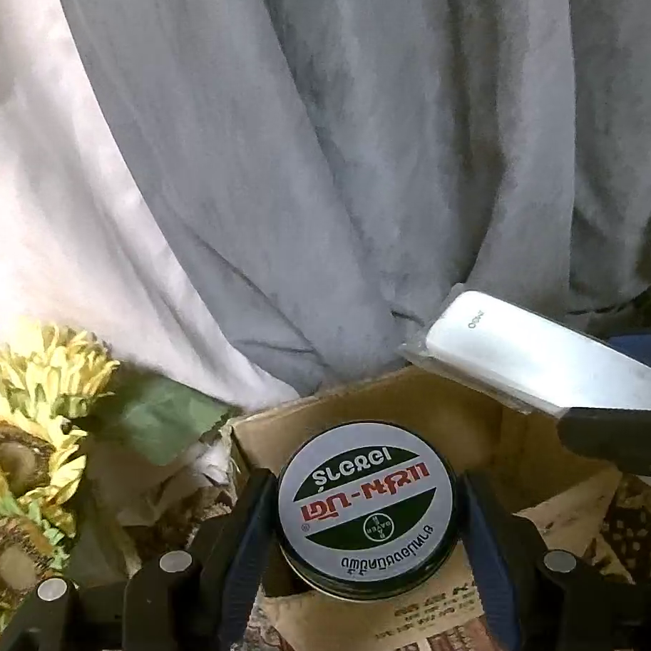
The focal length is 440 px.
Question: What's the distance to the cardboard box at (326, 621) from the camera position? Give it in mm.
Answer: 209 millimetres

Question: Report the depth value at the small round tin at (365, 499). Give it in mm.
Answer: 101 millimetres

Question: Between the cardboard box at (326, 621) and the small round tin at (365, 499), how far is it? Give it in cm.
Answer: 15.3 centimetres

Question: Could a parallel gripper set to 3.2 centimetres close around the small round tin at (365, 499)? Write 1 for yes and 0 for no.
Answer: 0

